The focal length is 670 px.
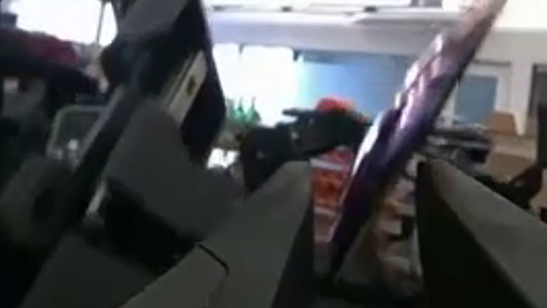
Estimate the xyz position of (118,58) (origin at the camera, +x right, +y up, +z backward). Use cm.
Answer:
(-4.2, 2.6, -18.4)

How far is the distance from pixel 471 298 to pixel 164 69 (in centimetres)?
13.2

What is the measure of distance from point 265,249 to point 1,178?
0.097 m

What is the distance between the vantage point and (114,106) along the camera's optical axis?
0.163 meters

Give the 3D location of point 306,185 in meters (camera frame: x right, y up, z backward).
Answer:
(0.005, -0.004, -0.093)

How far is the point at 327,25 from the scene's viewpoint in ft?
16.273

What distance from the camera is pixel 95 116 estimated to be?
169mm

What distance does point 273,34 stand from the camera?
5.023 meters

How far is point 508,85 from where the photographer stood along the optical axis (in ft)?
14.497

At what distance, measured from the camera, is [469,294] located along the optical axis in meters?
0.084

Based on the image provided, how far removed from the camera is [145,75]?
0.610 feet

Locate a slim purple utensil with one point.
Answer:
[413, 118]

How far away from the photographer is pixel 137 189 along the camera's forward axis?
0.480 feet
